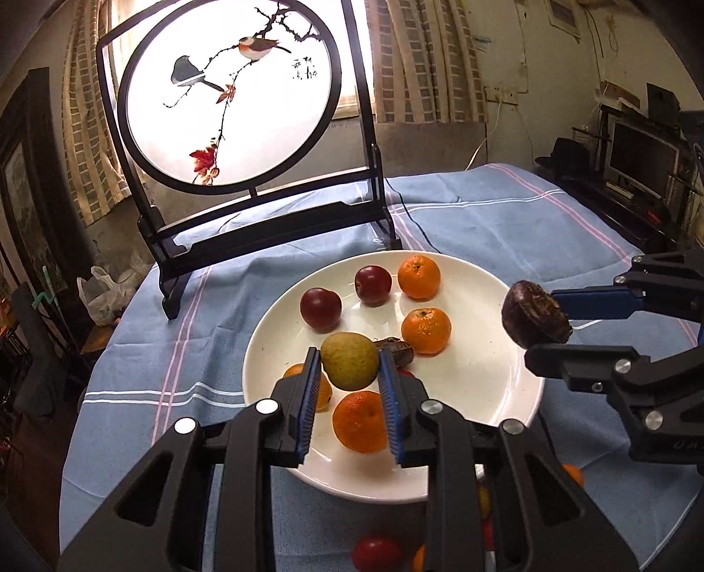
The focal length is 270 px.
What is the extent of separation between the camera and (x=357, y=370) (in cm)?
10.9

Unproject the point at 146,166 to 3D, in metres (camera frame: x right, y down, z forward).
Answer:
(-0.267, -0.162, 0.256)

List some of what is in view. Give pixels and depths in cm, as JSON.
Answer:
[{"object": "blue striped cloth", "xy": [484, 220], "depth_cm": 40.3}]

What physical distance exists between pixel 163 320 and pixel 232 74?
1.149 feet

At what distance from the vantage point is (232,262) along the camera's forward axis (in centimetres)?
40.8

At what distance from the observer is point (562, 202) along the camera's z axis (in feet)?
1.31

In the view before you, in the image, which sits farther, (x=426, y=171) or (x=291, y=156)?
(x=426, y=171)

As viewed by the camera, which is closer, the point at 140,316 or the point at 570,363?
the point at 570,363

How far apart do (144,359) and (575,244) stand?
0.65 m

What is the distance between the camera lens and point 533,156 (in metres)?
0.96

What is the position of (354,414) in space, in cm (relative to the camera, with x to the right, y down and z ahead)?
(0.4, 8.0, 16.1)

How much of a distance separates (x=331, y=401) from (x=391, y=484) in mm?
88

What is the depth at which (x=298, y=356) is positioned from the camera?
0.25 m

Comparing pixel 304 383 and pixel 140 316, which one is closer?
pixel 304 383

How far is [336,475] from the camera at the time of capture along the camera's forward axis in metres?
0.15

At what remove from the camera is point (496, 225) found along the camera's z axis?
1.267 ft

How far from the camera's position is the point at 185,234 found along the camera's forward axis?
0.53 metres

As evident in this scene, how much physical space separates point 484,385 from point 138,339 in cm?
42.5
